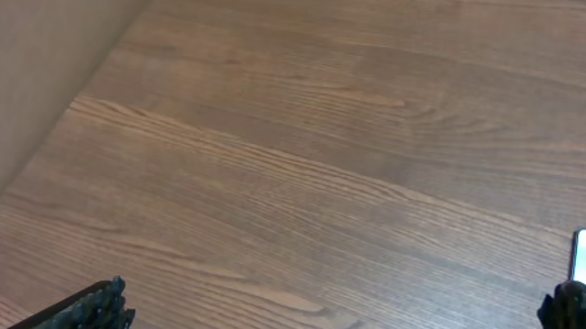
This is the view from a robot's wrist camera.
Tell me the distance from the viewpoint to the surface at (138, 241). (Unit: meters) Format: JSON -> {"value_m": 0.514}
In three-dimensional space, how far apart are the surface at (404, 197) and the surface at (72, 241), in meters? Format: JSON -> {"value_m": 0.407}
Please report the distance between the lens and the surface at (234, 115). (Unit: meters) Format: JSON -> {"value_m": 0.578}
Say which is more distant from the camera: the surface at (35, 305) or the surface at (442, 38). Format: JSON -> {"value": "surface at (442, 38)"}
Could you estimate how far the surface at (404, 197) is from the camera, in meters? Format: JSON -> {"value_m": 0.483}
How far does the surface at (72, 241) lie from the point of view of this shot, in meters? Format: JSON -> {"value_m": 0.528}
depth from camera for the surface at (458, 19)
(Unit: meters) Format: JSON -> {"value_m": 0.595}
